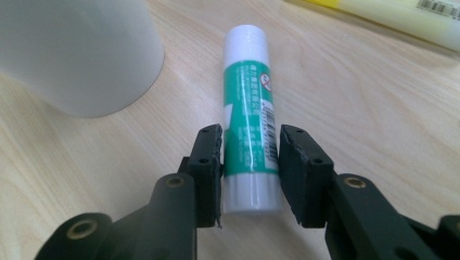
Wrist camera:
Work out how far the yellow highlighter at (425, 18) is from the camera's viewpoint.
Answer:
About 135mm from the camera.
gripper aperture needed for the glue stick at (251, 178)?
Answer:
Somewhere near 20mm.
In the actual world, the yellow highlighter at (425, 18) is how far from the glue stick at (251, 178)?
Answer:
The distance is about 142mm.
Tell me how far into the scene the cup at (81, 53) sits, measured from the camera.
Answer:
The camera is 103mm from the cup at (81, 53).
